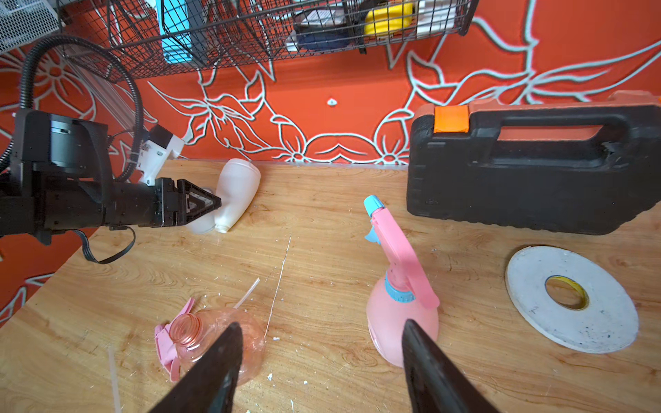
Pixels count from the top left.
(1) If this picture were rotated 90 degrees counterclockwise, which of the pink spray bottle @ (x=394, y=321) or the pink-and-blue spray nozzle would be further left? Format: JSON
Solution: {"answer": "the pink-and-blue spray nozzle"}
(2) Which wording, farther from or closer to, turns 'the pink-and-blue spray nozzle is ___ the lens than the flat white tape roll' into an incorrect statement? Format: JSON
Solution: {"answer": "farther from"}
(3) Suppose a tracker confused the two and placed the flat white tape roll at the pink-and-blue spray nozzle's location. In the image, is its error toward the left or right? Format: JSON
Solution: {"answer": "left"}
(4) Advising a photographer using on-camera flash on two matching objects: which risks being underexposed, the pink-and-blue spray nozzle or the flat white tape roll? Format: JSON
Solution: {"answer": "the flat white tape roll"}
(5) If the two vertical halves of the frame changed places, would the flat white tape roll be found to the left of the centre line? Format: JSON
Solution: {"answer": "yes"}
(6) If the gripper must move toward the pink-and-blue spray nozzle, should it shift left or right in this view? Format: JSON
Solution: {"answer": "right"}
